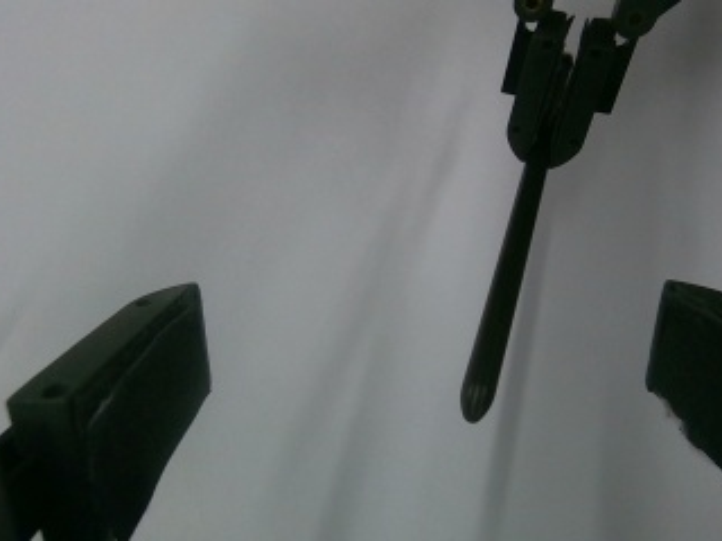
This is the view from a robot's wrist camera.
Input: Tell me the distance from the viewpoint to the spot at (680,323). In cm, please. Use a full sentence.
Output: In camera coordinates, the spot at (680,323) has a depth of 8.4 centimeters.
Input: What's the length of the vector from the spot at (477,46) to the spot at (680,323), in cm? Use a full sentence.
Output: The distance separating the spot at (477,46) and the spot at (680,323) is roughly 22.8 centimeters.
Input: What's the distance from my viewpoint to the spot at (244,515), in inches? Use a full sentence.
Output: Looking through the camera, the spot at (244,515) is about 6.8 inches away.
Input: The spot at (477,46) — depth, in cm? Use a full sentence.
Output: In this image, the depth of the spot at (477,46) is roughly 26.9 centimeters.
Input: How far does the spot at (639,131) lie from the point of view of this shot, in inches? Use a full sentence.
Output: The spot at (639,131) lies at roughly 9.4 inches from the camera.
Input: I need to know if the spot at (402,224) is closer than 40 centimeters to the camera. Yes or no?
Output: yes
